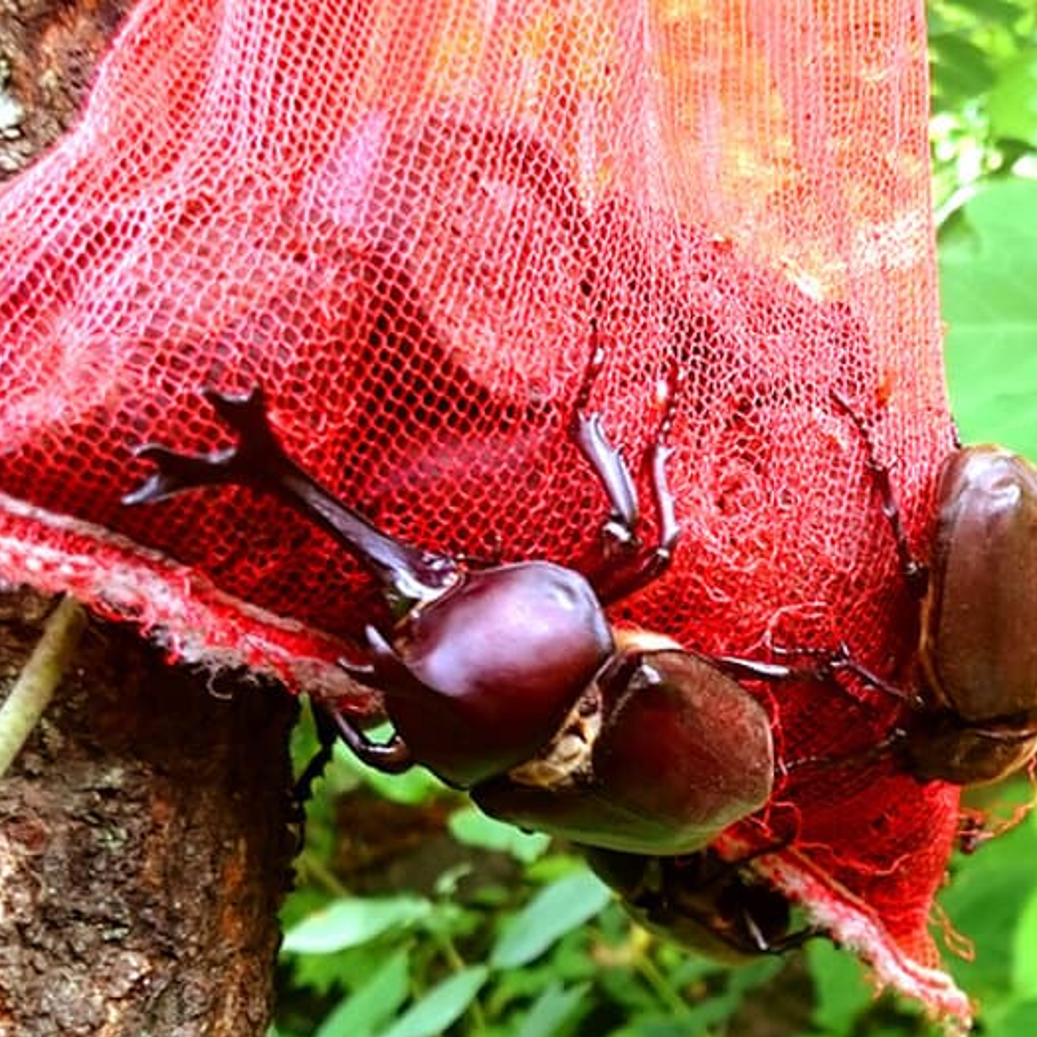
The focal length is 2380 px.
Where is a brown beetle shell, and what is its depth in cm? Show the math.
Location: (994, 620)
Endpoints: (974, 782), (1014, 454)
Size in the image = √((1014 − 974)² + (782 − 454)²) = 330 px
True size ≈ 3.6 cm
Distance from the camera = focal length × true size ÷ size in the image = 2380 × 3.6 ÷ 330 = 26.0 cm
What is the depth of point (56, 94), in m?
0.23
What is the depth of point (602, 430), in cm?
22.5
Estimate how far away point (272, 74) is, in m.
0.22
